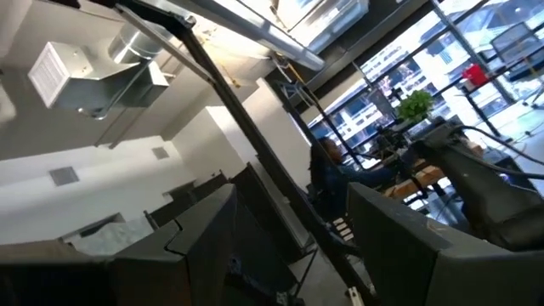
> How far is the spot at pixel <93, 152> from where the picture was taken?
approximately 359.6 cm
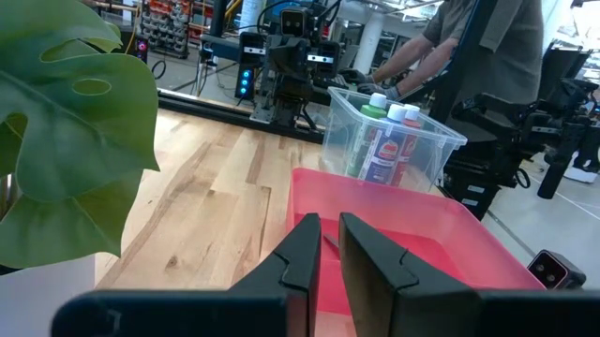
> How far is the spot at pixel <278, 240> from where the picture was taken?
approximately 36.8 cm
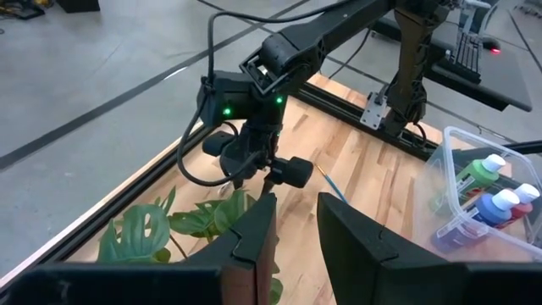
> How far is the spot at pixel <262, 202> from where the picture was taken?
approximately 9.4 cm
